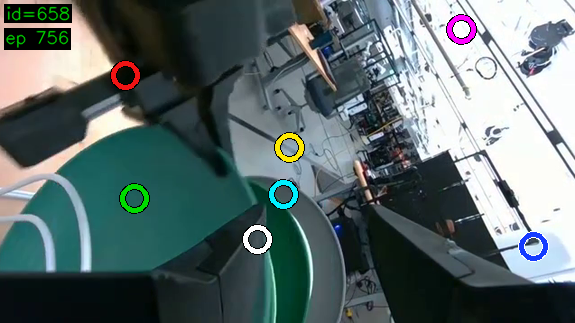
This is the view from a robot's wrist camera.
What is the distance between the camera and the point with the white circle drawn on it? 9 cm
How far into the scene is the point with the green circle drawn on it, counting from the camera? 23 cm
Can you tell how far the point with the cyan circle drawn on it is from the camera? 40 cm
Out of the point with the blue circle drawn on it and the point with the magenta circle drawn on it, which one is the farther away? the point with the magenta circle drawn on it
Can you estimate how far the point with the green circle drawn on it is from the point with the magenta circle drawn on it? 426 cm
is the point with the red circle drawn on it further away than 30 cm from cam no
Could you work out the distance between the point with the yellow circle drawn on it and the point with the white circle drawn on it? 332 cm
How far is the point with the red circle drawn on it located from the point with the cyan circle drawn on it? 27 cm
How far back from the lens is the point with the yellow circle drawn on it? 340 cm
